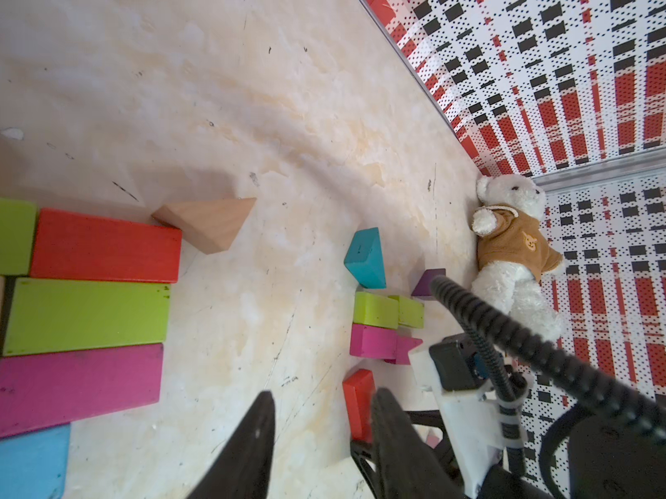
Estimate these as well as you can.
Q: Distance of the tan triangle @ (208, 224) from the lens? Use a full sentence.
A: The tan triangle @ (208, 224) lies at roughly 158 mm from the camera.
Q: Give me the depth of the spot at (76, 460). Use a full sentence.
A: The image puts the spot at (76, 460) at a depth of 130 mm.
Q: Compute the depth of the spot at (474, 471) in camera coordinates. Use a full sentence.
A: The distance between the lens and the spot at (474, 471) is 195 mm.
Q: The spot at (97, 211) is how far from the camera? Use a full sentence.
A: The estimated depth of the spot at (97, 211) from the camera is 144 mm.
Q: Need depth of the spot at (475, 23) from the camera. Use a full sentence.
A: Seen from the camera, the spot at (475, 23) lies at a depth of 428 mm.
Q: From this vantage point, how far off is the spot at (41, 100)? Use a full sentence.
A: Looking through the camera, the spot at (41, 100) is about 132 mm away.
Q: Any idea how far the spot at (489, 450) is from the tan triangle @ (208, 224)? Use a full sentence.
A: The direct distance between the spot at (489, 450) and the tan triangle @ (208, 224) works out to 239 mm.
